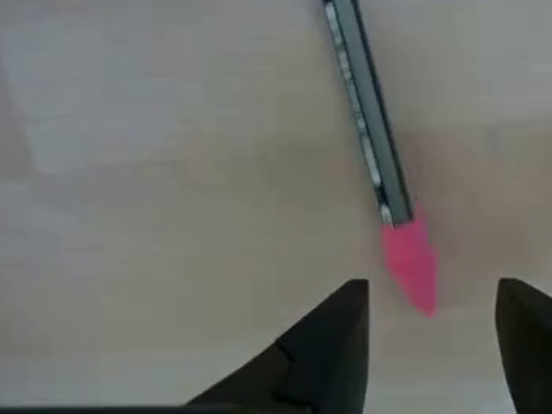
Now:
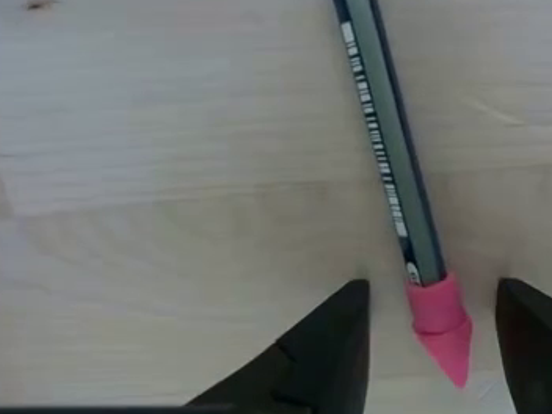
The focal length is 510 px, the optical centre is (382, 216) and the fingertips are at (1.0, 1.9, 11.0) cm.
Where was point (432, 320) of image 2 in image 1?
[402, 255]
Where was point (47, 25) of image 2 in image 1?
[71, 8]
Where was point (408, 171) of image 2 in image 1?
[379, 128]
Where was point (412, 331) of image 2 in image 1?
[385, 266]
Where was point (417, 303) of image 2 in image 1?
[390, 241]
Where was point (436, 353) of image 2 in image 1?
[406, 281]
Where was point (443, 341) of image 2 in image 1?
[413, 276]
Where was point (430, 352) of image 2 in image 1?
[401, 285]
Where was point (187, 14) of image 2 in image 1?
out of view
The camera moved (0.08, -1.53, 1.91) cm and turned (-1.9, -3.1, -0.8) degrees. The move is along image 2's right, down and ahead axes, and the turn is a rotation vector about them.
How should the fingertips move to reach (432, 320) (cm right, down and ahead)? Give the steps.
In image 1: (402, 255)
Lens distortion: small
With the camera's turn undone = (402, 255) rotated by (1.9, 3.1, 0.8) degrees = (429, 239)
Parallax in y = 239 - 320 = -81 px
Pixels from centre = 239 - 216 = 23 px
Depth = (focal length * move down - pixels from centre * move ahead) / parallax = (510 * (-1.53) - 23 * 1.91) / (-81) = (-780.3 - 43.93) / (-81) = -824.23 / (-81) = 10.2 cm
Right of the camera = (x - centre x) * depth / focal length = (432 - 382) * 10.2 / 510 = 1.0 cm
Down from the camera = (y - centre y) * depth / focal length = (320 - 216) * 10.2 / 510 = 2.1 cm
From the fingertips = (right, down, depth) - fingertips = (1.0, 2.1, 10.2) - (1.0, 1.9, 11.0) = (0.0, 0.2, -0.8) cm
Between the fingers? yes
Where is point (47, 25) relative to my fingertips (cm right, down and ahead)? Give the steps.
In image 1: (71, 8)
Lens distortion: small
With the camera's turn undone = (71, 8) rotated by (1.9, 3.1, 0.8) degrees = (107, -9)
Parallax in x = 107 - 47 = 60 px
Pixels from centre = 107 - 382 = -275 px
Depth = (focal length * move right - pixels from centre * move ahead) / parallax = (510 * 0.08 - (-275) * 1.91) / 60 = (40.8 - (-525.25)) / 60 = 566.05 / 60 = 9.4 cm
Right of the camera = (x - centre x) * depth / focal length = (47 - 382) * 9.4 / 510 = -6.2 cm
Down from the camera = (y - centre y) * depth / focal length = (25 - 216) * 9.4 / 510 = -3.5 cm
From the fingertips = (right, down, depth) - fingertips = (-6.2, -3.5, 9.4) - (1.0, 1.9, 11.0) = (-7.2, -5.4, -1.6) cm
Between the fingers? no
